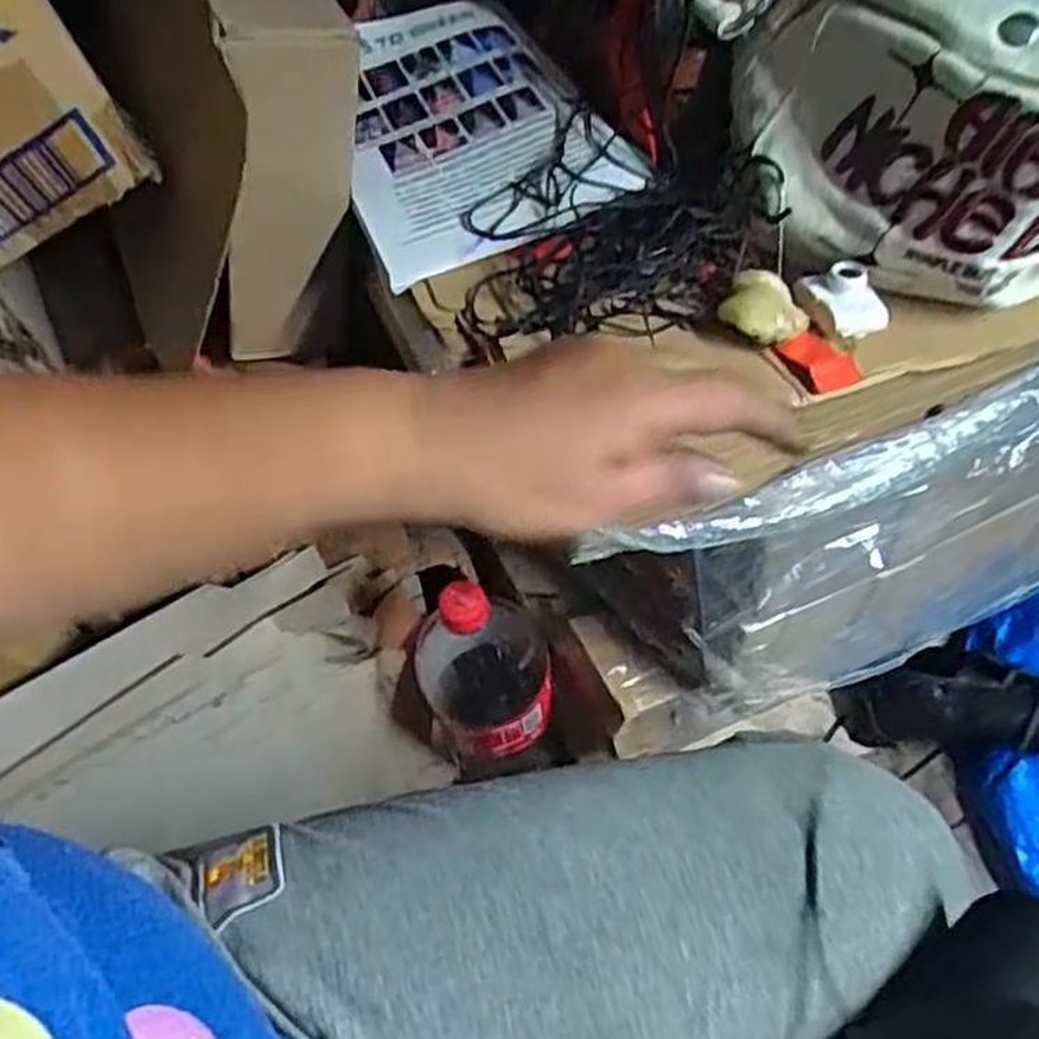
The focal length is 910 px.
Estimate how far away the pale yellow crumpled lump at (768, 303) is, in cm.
44.6
